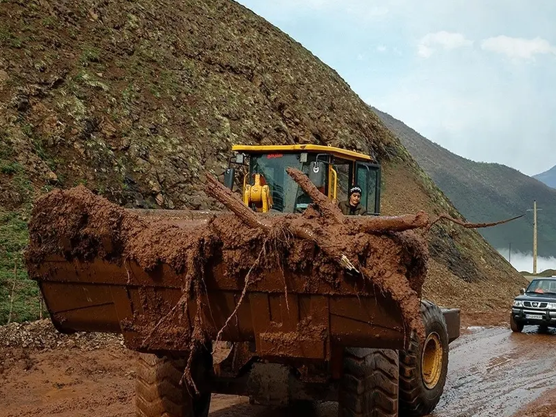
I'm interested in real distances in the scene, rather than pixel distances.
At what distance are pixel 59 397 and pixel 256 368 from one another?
3656 millimetres

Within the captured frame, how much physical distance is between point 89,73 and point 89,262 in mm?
17330

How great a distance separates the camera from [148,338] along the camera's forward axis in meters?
4.21

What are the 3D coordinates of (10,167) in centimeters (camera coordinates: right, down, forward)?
(-660, -101, 1469)

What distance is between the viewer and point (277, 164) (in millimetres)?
7570

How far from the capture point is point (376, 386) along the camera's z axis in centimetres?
480

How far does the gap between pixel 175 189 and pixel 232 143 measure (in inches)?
177

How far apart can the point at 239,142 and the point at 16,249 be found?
457 inches

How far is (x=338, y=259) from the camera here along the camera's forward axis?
359cm

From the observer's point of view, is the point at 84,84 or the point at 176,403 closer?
the point at 176,403

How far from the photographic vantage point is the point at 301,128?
88.7 feet

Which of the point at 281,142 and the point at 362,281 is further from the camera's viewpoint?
the point at 281,142

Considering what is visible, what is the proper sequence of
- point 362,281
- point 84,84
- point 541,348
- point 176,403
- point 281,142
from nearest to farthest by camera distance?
1. point 362,281
2. point 176,403
3. point 541,348
4. point 84,84
5. point 281,142

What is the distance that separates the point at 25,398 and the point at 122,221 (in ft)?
15.1

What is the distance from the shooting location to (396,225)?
3535 millimetres

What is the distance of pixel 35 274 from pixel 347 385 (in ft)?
8.40

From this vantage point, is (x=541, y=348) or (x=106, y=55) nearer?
(x=541, y=348)

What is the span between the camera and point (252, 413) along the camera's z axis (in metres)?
6.58

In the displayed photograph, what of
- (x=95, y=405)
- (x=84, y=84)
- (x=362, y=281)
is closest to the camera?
(x=362, y=281)

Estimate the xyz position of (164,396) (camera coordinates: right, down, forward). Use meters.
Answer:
(-0.97, 1.60, 5.07)

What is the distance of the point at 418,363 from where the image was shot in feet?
21.1

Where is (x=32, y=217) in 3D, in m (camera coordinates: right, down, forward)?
(-1.69, 0.06, 4.11)

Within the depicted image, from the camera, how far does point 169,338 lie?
4.22 metres
